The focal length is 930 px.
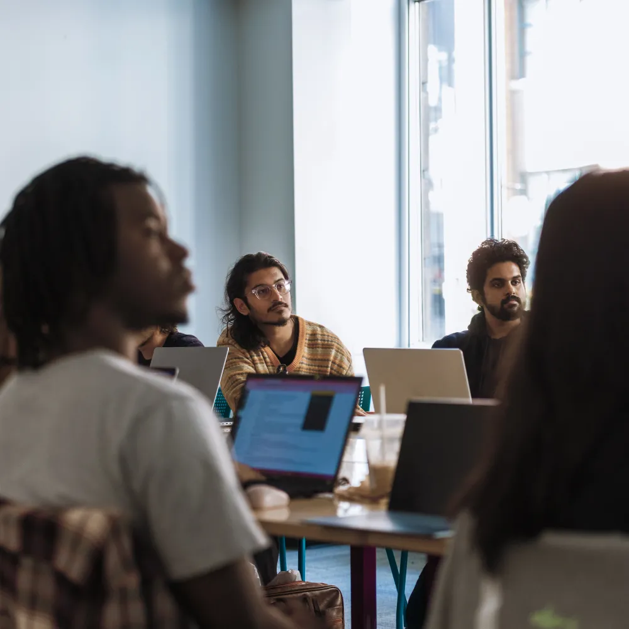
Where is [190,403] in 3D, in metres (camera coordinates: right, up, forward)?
(-0.13, -0.10, 1.01)

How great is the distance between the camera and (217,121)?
514 centimetres

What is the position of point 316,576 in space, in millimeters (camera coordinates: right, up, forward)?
(7, -1103, 3926)

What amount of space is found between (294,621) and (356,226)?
4.06 m

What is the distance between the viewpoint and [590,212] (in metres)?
0.86

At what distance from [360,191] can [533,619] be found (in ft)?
14.6

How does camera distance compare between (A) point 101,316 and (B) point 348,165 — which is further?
(B) point 348,165

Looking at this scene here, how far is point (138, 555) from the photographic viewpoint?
3.24 feet

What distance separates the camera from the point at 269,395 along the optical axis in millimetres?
1962

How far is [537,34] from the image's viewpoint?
4652 mm

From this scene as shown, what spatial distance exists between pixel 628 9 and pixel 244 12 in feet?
6.78

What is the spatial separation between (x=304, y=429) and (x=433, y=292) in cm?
348

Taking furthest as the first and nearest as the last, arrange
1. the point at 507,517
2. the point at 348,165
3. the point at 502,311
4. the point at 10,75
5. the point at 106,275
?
the point at 348,165 → the point at 10,75 → the point at 502,311 → the point at 106,275 → the point at 507,517

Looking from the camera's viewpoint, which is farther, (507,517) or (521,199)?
(521,199)

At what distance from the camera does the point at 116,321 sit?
1.14 meters

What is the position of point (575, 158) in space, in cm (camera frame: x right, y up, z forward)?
(126, 75, 449)

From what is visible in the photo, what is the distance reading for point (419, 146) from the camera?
534 cm

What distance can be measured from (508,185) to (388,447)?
329 cm

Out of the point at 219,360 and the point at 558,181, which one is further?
the point at 558,181

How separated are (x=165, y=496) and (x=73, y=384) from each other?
0.58 feet

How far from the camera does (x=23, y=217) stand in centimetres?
113

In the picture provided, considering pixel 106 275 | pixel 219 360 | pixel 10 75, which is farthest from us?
pixel 10 75

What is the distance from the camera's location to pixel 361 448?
2.52m
